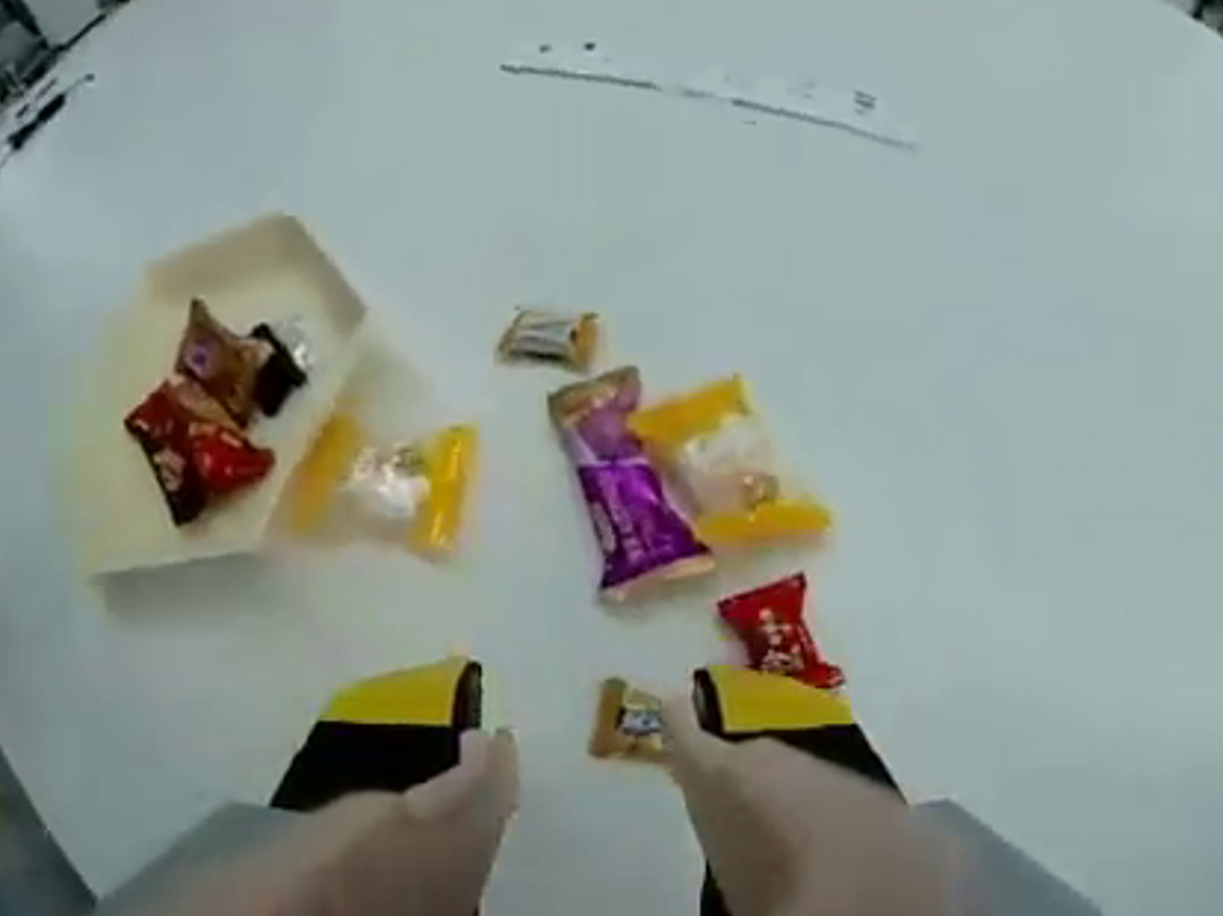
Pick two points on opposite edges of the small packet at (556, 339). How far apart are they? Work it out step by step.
Physical size ≈ 3.9 cm
Opposite edges: (504, 335), (596, 343)
Size in the image = √((596 - 504)² + (343 - 335)²) = 92 px
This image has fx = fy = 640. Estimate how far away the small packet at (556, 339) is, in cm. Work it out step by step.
Depth = focal length × physical size / size in the image = 640 × 3.9 / 92 = 27.1 cm
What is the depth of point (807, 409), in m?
0.239
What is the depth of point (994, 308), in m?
0.248
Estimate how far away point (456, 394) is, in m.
0.268
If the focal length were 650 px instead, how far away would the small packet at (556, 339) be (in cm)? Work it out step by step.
Depth = focal length × physical size / size in the image = 650 × 3.9 / 92 = 27.6 cm
